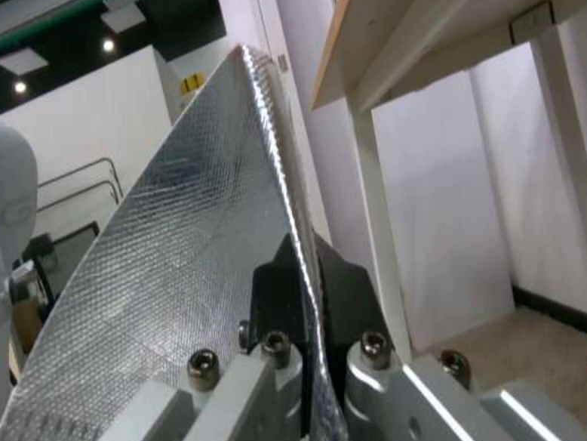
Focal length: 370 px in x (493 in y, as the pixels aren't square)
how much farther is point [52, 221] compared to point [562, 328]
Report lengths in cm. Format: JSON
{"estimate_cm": 148.4}
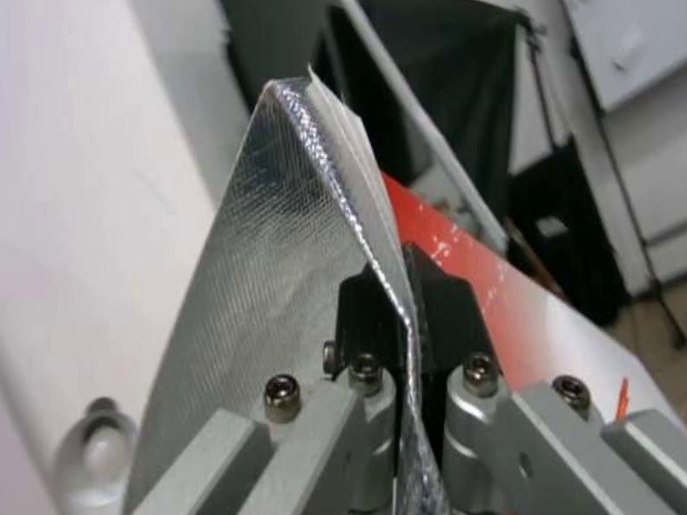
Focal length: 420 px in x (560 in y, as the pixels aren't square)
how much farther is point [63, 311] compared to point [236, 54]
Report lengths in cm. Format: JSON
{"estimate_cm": 29.0}
